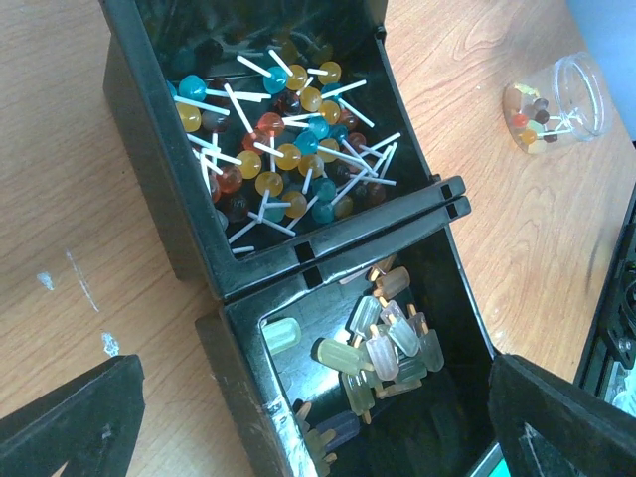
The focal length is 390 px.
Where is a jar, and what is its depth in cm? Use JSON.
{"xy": [559, 106], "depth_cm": 35.4}
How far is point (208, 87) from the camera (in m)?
0.21
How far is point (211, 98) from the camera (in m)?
0.20
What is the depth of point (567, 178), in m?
0.45
